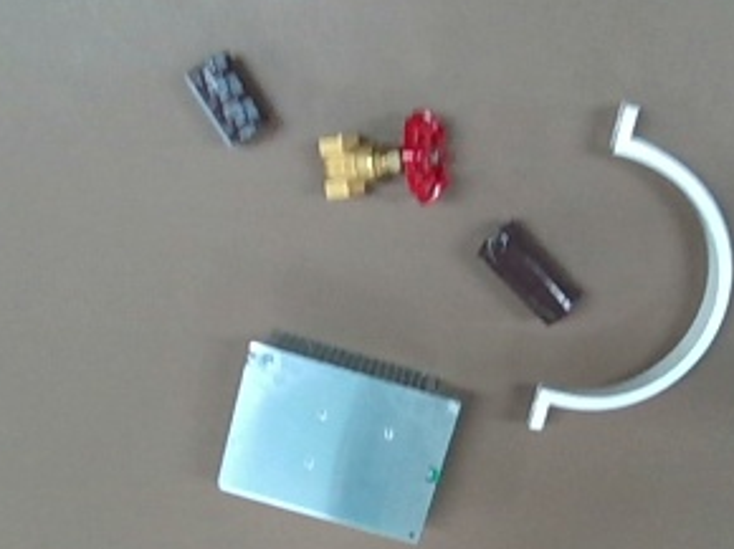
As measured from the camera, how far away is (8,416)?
652mm

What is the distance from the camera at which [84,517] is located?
661mm

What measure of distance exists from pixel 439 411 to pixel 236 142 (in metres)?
0.196

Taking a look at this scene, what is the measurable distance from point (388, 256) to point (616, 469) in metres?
0.200

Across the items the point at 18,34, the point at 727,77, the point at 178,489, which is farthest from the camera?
the point at 178,489

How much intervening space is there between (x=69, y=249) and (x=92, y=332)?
0.055 m

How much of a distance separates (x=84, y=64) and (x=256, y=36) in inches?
4.15

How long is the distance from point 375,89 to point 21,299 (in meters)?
0.262

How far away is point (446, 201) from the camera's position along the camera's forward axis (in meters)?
0.593

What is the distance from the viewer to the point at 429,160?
548mm

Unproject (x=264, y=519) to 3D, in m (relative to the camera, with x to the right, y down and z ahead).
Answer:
(-0.068, 0.164, 0.649)

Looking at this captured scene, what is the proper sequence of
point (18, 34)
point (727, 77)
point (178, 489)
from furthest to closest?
point (178, 489), point (18, 34), point (727, 77)

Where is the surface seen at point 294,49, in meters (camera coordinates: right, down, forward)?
(-0.041, -0.130, 0.584)

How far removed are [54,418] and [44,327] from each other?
0.203ft

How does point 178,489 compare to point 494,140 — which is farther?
point 178,489

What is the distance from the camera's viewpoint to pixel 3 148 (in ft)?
2.016

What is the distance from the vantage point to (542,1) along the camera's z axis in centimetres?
56.3

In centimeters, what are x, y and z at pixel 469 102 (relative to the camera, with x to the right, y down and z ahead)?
(6.0, -10.0, 57.9)

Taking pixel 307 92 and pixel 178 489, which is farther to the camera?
pixel 178 489

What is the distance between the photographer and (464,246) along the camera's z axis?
59.8cm

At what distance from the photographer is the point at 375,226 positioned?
0.601m

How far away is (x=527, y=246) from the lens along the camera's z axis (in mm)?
581

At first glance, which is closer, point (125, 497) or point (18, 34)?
point (18, 34)
